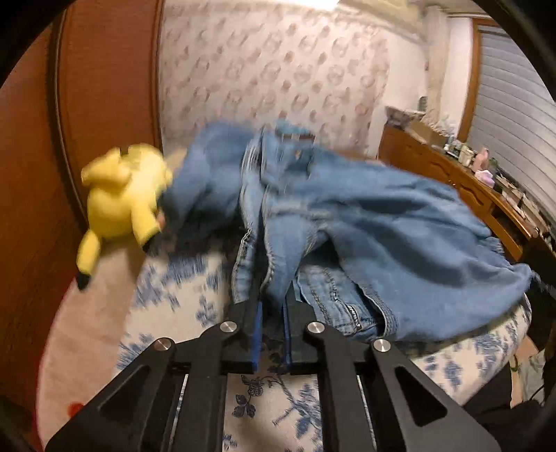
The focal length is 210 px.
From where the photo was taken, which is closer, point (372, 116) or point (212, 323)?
point (212, 323)

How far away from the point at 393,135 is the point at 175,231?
2.21 m

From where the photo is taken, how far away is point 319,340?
0.225 feet

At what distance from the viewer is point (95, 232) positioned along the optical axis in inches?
16.16

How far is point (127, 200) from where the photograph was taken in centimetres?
41.7

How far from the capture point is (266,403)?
11.3cm

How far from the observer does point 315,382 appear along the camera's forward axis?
0.13 metres

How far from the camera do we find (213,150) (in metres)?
0.31

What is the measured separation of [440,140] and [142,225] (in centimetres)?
204.0

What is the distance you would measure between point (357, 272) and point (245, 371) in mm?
146

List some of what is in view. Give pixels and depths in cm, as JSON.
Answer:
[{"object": "blue-flowered quilt", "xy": [264, 397], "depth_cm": 11.7}, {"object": "jeans", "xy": [365, 222], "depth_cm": 20.8}, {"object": "yellow plush toy", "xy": [121, 194], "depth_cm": 40.8}]

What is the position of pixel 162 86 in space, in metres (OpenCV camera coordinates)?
(-1.004, -1.352, 1.435)

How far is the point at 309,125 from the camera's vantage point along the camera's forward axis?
182.9cm

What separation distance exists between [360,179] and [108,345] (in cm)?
56.8

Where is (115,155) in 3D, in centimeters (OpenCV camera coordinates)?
(-46.8, -23.6, 48.8)

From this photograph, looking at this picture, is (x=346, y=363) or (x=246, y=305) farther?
(x=246, y=305)

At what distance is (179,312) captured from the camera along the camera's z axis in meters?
0.16

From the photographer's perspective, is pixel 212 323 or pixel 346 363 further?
pixel 212 323
